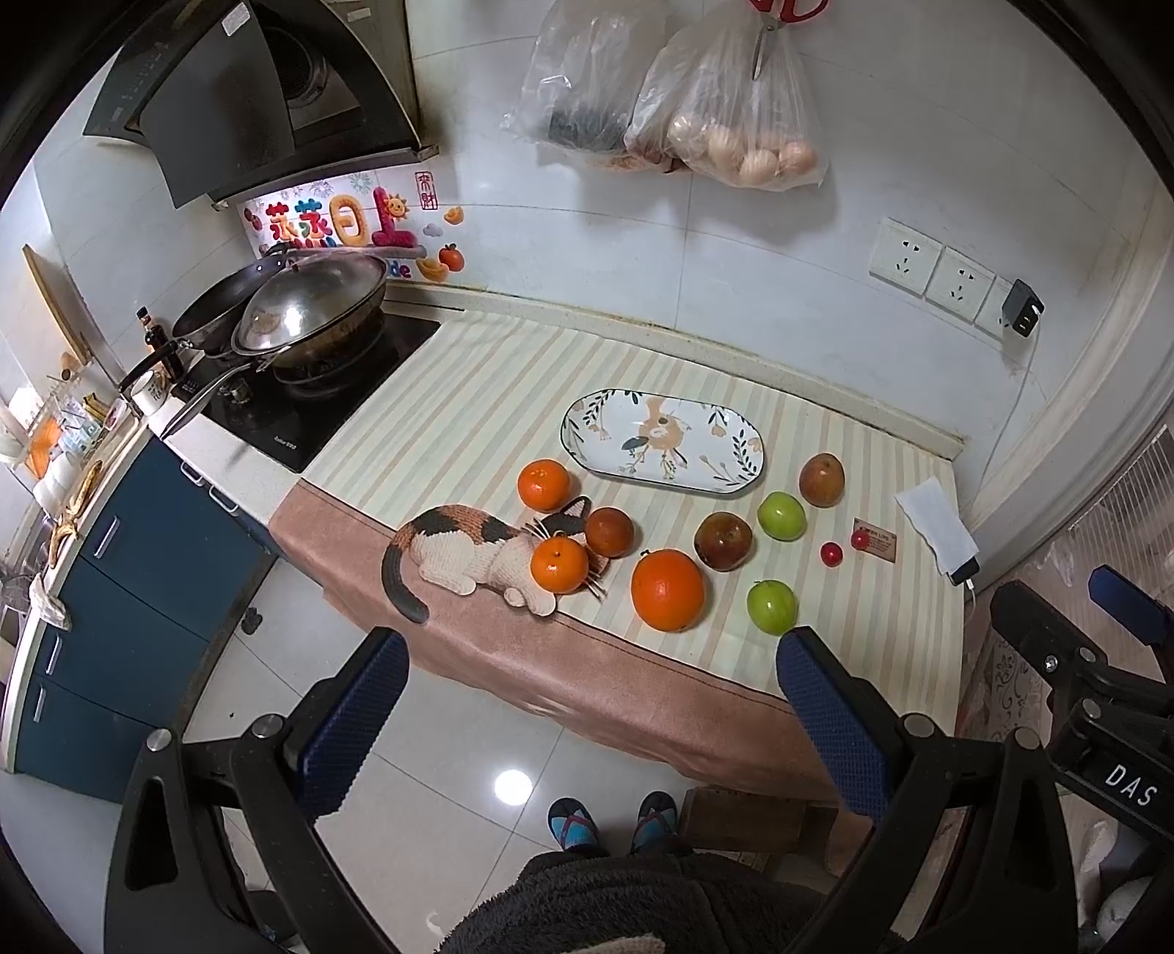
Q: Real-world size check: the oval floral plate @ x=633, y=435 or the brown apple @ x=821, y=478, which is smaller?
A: The brown apple.
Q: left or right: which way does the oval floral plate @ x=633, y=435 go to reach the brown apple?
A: Right.
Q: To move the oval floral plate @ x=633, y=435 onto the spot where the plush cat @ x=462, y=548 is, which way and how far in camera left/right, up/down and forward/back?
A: Left by 21.6 cm / down by 14.8 cm / back by 9.0 cm.
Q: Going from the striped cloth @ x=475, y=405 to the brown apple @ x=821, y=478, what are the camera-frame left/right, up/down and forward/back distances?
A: Right by 47.5 cm / down by 11.8 cm / back by 14.7 cm.
